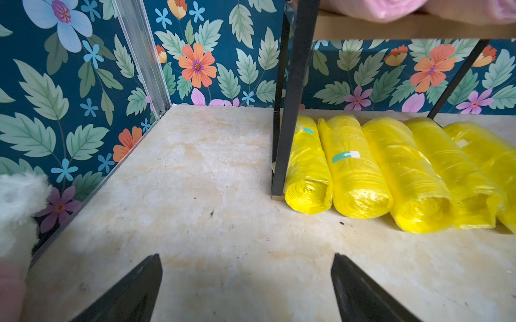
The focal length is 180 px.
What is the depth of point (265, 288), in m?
0.164
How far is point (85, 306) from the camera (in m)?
0.156
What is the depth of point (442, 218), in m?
0.169
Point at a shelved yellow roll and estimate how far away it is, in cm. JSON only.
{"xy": [362, 198], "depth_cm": 17.8}
